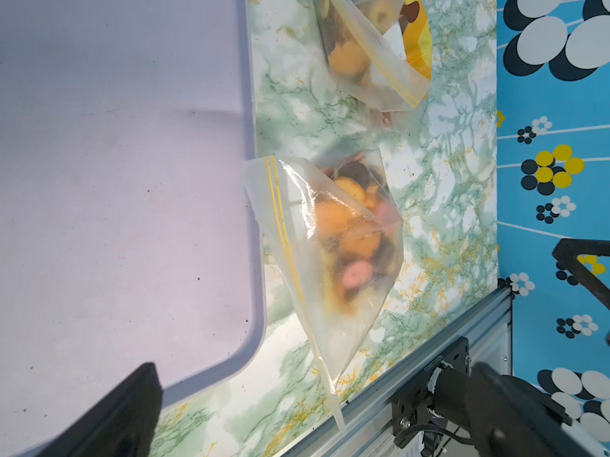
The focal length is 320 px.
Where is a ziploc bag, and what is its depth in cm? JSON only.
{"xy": [350, 13], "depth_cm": 26.0}
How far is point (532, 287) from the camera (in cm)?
65.3
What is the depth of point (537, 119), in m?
0.615
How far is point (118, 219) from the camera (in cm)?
21.1
